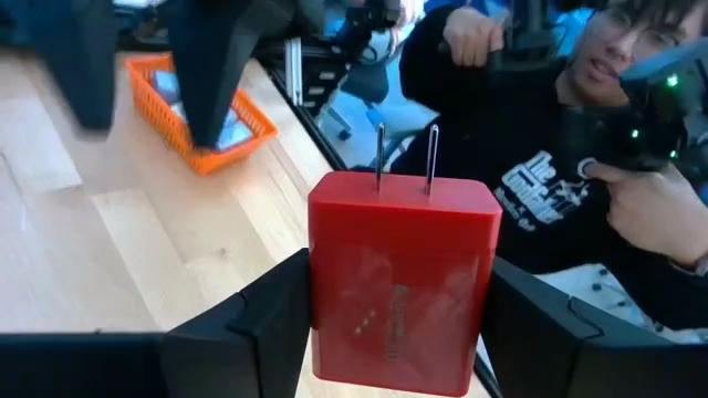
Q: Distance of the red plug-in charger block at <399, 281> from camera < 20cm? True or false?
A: true
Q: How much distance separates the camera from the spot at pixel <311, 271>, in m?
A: It's 0.093m away.
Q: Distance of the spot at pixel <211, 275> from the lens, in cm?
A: Looks like 37.8cm.
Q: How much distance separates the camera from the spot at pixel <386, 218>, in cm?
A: About 8.4cm.
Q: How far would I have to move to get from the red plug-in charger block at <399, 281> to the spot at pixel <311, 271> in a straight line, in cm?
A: Somewhere around 2.3cm.
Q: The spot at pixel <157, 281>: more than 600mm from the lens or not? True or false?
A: false
